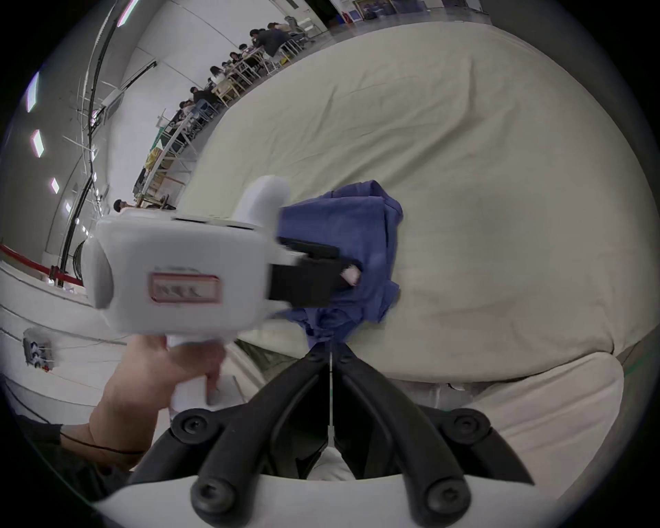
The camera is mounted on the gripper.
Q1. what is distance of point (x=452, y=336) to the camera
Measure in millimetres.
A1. 188

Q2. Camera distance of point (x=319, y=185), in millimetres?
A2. 339

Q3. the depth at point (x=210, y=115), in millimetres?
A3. 4143

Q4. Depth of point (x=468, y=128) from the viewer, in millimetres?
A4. 221

